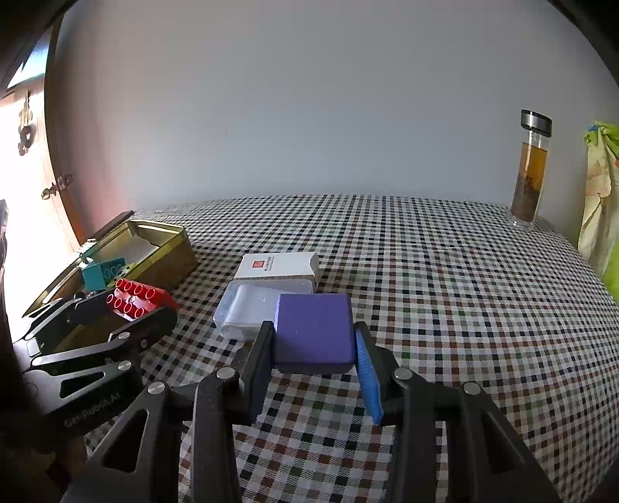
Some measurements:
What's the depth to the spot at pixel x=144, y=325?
It's 10.8 cm away.
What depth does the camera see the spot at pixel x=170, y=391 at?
Its depth is about 6.5 cm.
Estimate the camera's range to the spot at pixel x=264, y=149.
The spot at pixel x=264, y=149 sits about 42.2 cm away.
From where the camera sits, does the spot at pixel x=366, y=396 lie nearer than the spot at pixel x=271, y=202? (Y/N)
Y
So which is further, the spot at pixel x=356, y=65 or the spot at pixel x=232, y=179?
The spot at pixel x=232, y=179 is further away.
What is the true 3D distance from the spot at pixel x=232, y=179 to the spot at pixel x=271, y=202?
12.6 cm
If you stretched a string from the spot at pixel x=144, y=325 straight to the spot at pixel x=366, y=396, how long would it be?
Around 12.1 cm, point to point.
